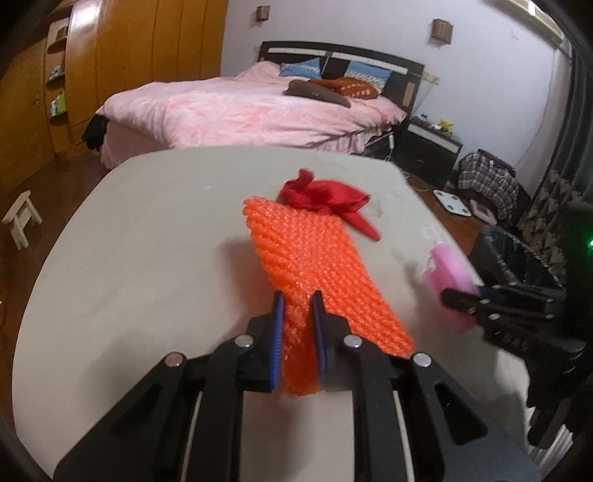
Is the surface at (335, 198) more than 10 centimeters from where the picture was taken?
yes
